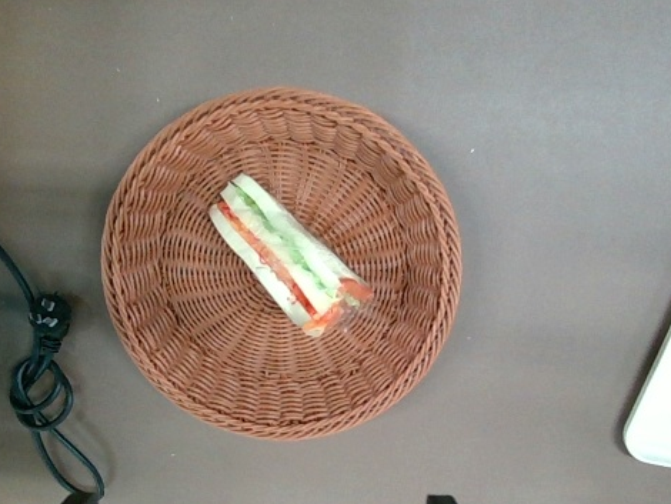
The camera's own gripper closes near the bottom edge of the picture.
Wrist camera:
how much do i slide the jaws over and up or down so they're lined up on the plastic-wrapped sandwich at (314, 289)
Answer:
0.7 inches to the right and 1.6 inches up
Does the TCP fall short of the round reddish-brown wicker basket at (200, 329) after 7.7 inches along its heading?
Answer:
yes
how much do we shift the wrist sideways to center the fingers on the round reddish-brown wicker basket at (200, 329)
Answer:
3.3 inches to the left
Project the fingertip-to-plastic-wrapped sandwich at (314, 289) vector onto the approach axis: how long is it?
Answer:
9.0 inches
